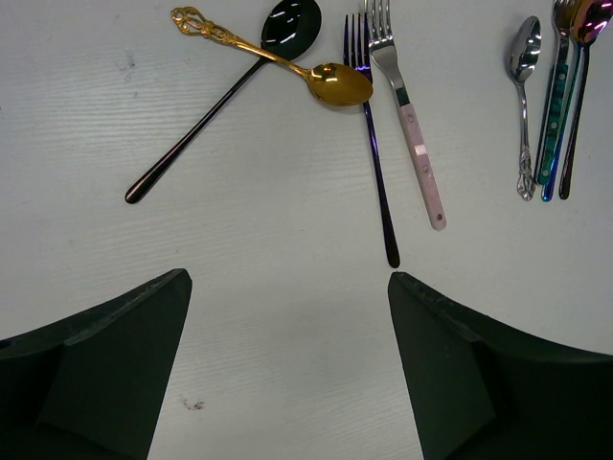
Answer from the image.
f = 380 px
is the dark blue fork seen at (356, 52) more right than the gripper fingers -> yes
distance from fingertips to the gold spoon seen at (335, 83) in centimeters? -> About 20.2cm.
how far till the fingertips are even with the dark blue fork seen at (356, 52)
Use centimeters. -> The dark blue fork seen at (356, 52): 23.2cm.
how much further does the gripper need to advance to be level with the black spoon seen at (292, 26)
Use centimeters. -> About 21.9cm.
